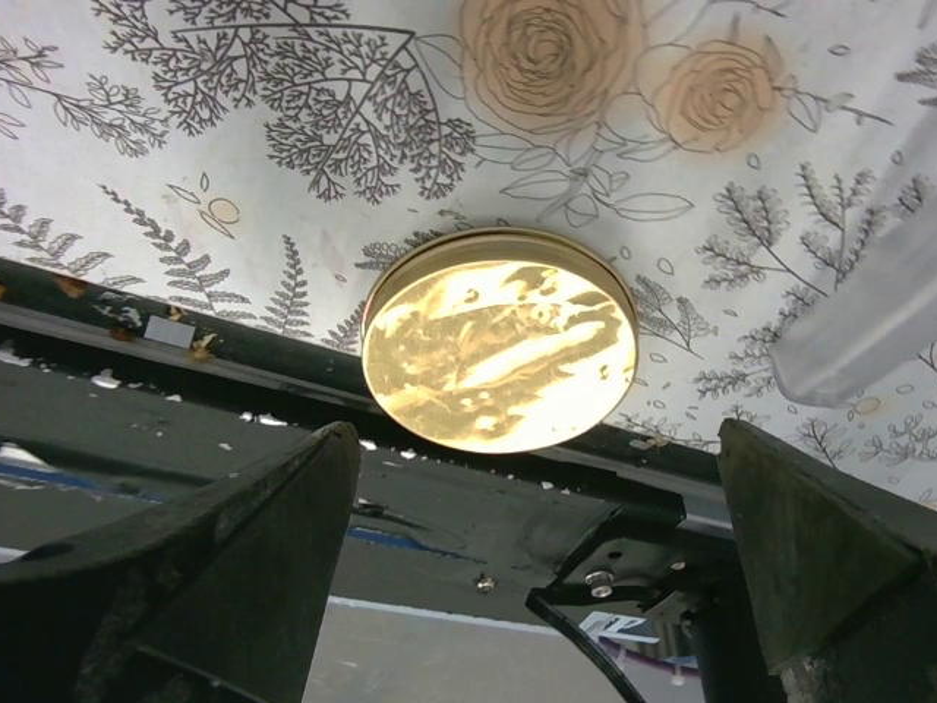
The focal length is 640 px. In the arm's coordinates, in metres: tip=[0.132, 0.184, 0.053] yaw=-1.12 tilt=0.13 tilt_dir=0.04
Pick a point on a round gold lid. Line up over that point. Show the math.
Round gold lid: pixel (497, 318)
Spot straight below the gripper: (530, 326)
Offset right in the picture ≈ -0.009 m
Offset up in the picture ≈ 0.003 m
Picture right, in the arm's axes = (cos(yaw), sin(yaw)) = (cos(-1.12), sin(-1.12)) = (0.436, -0.900)
Picture up, in the arm's axes = (-sin(yaw), cos(yaw)) = (0.900, 0.436)
Move = offset right × picture right + offset up × picture up = -0.009 × (0.436, -0.900) + 0.003 × (0.900, 0.436) = (-0.001, 0.009) m
New position = tip + move = (0.132, 0.184) + (-0.001, 0.009) = (0.131, 0.193) m
Distance to move = √((-0.001)² + 0.009²) = 0.009 m
Lined up before the move (within 0.02 m)? 0.009 < 0.02, so yes
